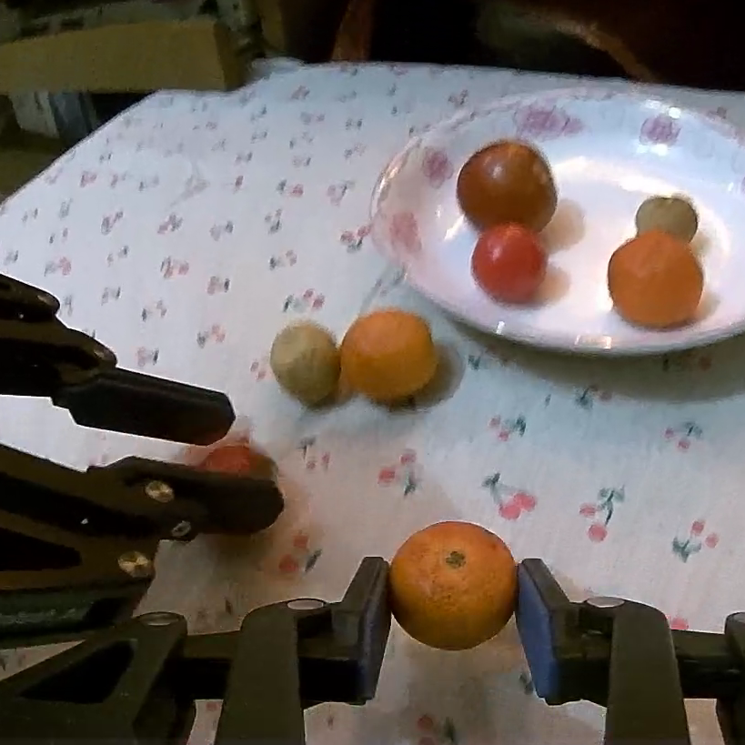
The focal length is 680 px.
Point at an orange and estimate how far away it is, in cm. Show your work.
Pixel: (455, 577)
Opposite edges: (453, 521), (453, 649)
Span in the image = 649 − 521 = 128 px
Actual span ≈ 2.7 cm
Depth = focal length × actual span / span in the image = 680 × 2.7 / 128 = 14.3 cm
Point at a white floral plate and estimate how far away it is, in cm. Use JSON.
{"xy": [612, 150], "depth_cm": 30.8}
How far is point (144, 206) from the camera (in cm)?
33.8
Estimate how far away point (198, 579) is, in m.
0.197
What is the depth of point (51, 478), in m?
0.116
